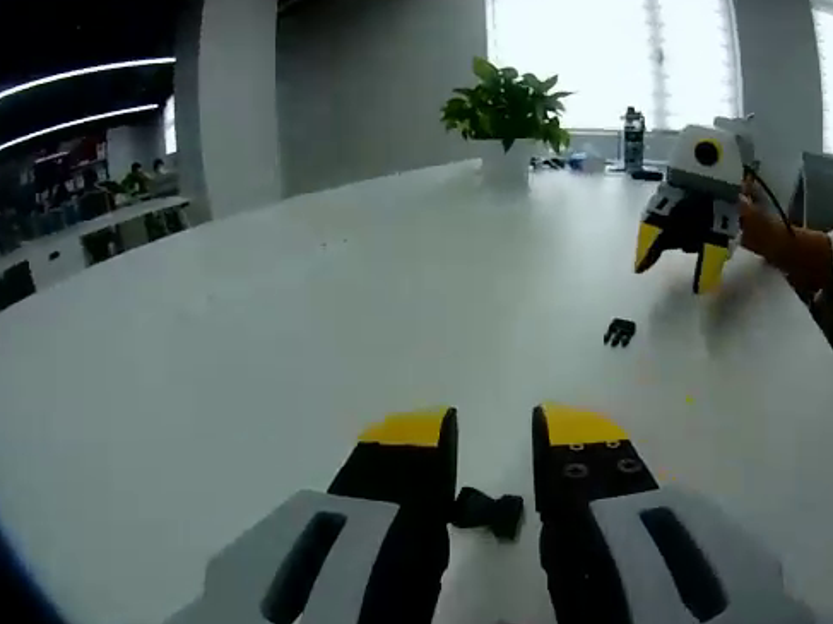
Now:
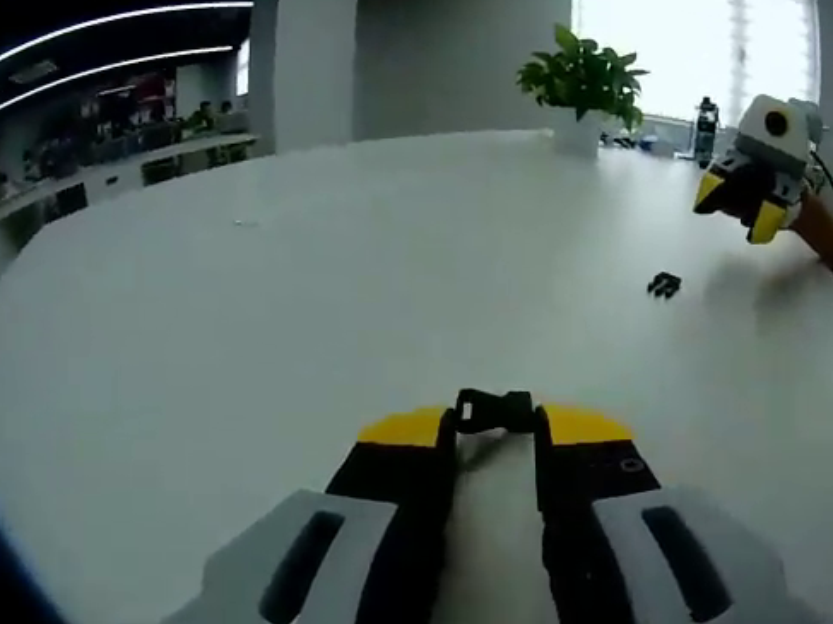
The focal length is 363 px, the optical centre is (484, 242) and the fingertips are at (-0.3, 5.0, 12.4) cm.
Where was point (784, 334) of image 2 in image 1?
[743, 342]
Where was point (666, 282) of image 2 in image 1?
[620, 330]
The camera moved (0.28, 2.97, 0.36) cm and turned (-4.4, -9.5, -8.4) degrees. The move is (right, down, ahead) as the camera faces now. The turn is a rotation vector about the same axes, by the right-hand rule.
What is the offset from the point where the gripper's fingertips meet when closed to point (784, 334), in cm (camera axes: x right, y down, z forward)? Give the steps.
In image 1: (743, 342)
Lens distortion: too large to triangulate
Depth: about 18.8 cm
Right of the camera: about 21.5 cm
Down from the camera: about 6.6 cm
Offset = (right, down, depth) - fingertips = (21.5, 6.6, 18.8) - (-0.3, 5.0, 12.4) = (21.8, 1.6, 6.4) cm
Is that point where the fingertips would close? no
